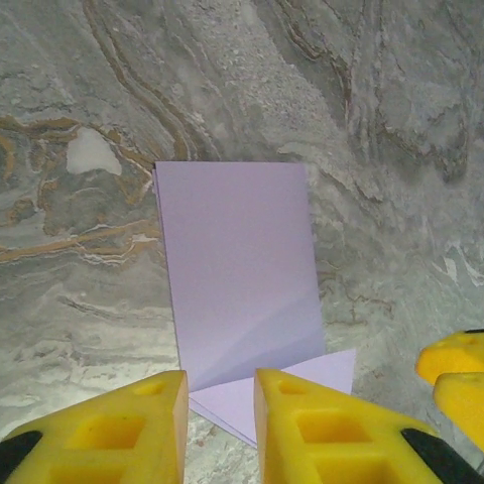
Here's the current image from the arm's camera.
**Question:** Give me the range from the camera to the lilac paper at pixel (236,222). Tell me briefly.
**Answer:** 7.6 in or so.

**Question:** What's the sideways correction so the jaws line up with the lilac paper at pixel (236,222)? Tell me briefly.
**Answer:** 0.3 in right, roughly.

